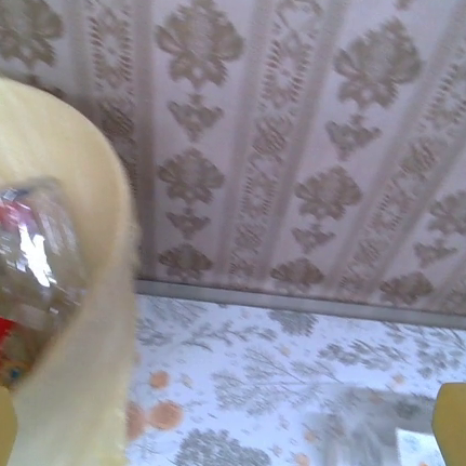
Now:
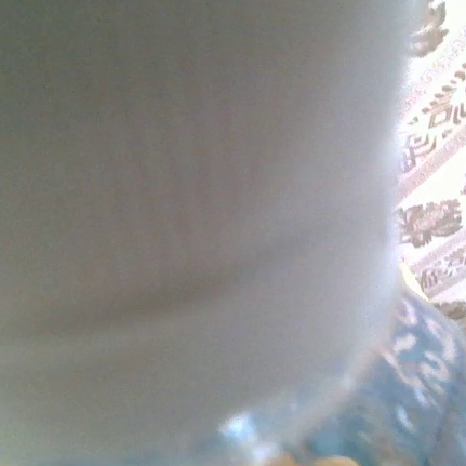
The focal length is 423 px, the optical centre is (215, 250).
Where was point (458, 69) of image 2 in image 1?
[268, 61]
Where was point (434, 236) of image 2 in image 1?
[343, 205]
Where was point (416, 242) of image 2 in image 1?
[332, 214]
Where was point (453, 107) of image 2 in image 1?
[283, 89]
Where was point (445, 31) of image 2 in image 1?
[241, 37]
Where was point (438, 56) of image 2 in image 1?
[247, 55]
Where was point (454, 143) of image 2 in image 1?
[303, 117]
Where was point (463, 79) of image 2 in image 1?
[276, 67]
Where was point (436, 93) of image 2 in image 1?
[263, 82]
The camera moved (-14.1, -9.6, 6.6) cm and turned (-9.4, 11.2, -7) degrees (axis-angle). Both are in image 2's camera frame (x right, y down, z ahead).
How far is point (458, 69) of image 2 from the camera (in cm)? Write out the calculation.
In image 1: (268, 61)
Lens distortion: small
Without the rotation = (268, 61) rotated by (9.4, -11.2, 7) degrees = (215, -23)
Disparity in x = 215 - 458 = -243 px
Pixels from centre = 215 - 215 = 0 px
Depth = (focal length · move right - pixels from centre · move ahead) / disparity = (423 · (-14.1) - 0 · 6.6) / (-243) = (-5964.3 - 0) / (-243) = -5964.3 / (-243) = 24.5 cm
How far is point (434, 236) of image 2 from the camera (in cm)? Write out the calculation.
In image 1: (343, 205)
Lens distortion: small
Without the rotation = (343, 205) rotated by (9.4, -11.2, 7) degrees = (268, 147)
Disparity in x = 268 - 434 = -166 px
Pixels from centre = 268 - 215 = 53 px
Depth = (focal length · move right - pixels from centre · move ahead) / disparity = (423 · (-14.1) - 53 · 6.6) / (-166) = (-5964.3 - 349.8) / (-166) = -6314.1 / (-166) = 38.0 cm
